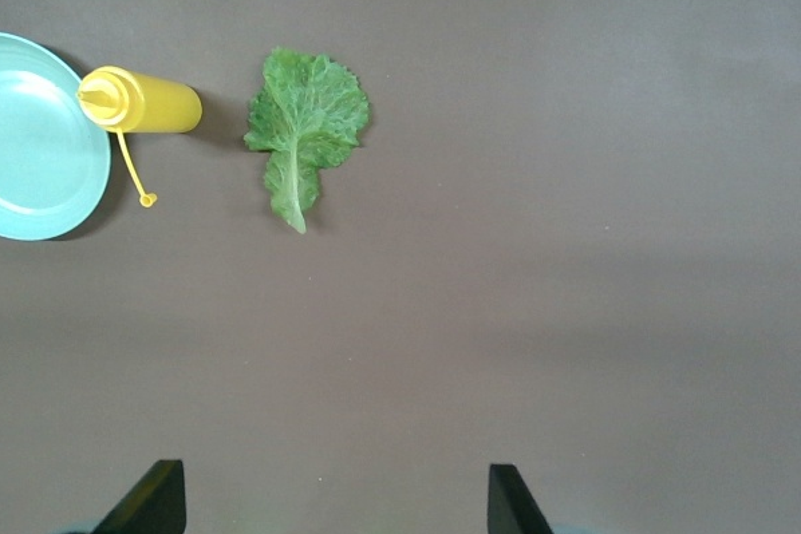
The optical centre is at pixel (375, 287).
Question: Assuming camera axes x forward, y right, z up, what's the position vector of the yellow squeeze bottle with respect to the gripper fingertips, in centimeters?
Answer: (21.6, -17.5, 19.8)

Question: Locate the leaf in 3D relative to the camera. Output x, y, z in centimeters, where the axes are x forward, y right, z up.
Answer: (50.4, -6.5, 16.6)

